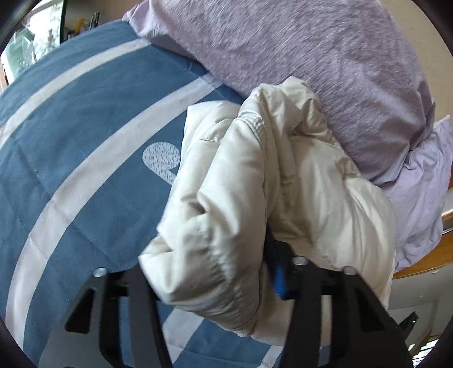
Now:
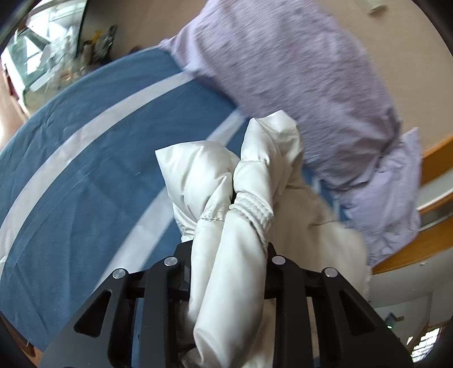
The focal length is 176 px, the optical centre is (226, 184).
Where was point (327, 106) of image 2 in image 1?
[341, 64]
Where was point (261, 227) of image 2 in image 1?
moved
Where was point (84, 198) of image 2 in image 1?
out of view
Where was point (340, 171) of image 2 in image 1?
[362, 165]
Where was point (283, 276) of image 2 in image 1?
on the gripper
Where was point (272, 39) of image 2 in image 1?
out of view
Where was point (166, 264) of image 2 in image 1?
on the gripper
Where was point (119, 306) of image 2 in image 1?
on the gripper
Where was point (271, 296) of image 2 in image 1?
on the gripper
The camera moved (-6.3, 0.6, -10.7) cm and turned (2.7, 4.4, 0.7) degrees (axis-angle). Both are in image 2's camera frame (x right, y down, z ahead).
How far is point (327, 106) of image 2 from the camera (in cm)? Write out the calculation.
Same point in image 1: (341, 64)
Lens distortion: too large to triangulate
Depth ≈ 27.4 cm
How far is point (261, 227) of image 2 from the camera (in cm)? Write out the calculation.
Same point in image 1: it moved, so can't triangulate
Depth ≈ 8.1 cm
